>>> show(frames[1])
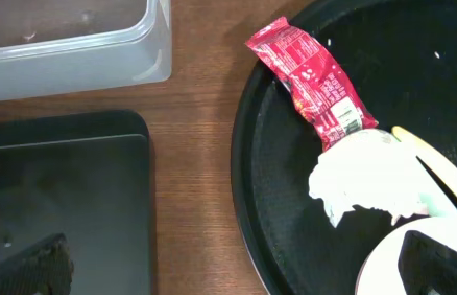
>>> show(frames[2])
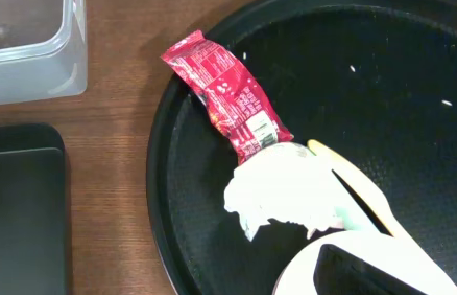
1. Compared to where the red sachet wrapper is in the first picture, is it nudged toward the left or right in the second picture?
left
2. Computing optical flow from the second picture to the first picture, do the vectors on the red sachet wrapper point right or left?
right
